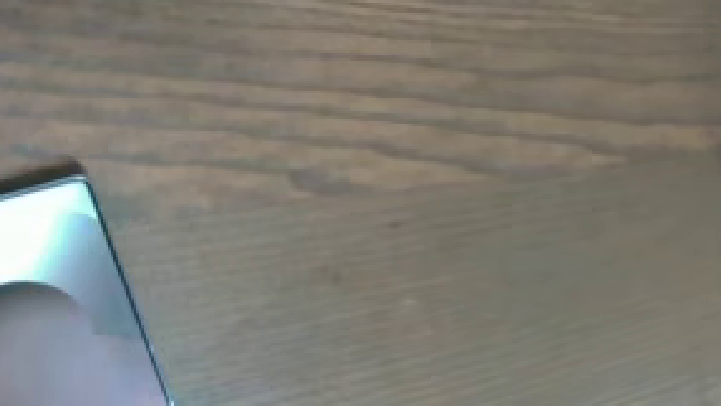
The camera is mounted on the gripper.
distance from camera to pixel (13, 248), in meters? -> 0.303
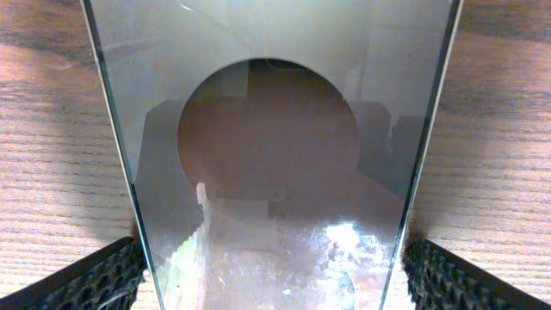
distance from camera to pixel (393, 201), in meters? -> 0.083
